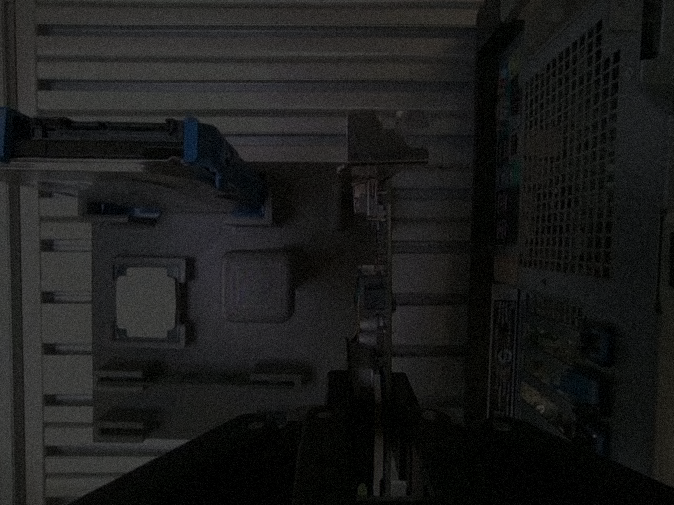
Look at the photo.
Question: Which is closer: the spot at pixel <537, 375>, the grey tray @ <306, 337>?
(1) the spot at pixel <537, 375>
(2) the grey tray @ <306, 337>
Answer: (1)

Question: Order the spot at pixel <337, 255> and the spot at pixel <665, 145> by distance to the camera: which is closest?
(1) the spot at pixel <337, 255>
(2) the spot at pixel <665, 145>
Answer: (2)

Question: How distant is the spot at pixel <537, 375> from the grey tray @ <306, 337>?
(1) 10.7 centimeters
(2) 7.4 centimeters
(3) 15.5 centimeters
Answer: (3)

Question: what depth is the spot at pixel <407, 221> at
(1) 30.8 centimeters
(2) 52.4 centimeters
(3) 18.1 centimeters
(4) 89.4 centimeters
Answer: (1)

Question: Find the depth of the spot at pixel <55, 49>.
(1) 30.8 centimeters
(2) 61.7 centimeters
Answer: (1)

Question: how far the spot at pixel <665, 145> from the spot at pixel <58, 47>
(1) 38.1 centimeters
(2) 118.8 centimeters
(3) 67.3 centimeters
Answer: (1)

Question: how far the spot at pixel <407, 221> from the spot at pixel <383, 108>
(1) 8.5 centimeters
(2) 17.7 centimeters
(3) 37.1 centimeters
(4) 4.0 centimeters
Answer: (1)

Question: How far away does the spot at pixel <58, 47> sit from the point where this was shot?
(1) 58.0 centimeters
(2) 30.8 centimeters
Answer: (2)

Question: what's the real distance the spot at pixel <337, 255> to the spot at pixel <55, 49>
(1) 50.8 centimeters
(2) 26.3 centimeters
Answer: (2)

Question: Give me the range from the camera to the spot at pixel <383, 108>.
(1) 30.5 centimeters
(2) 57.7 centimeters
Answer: (1)

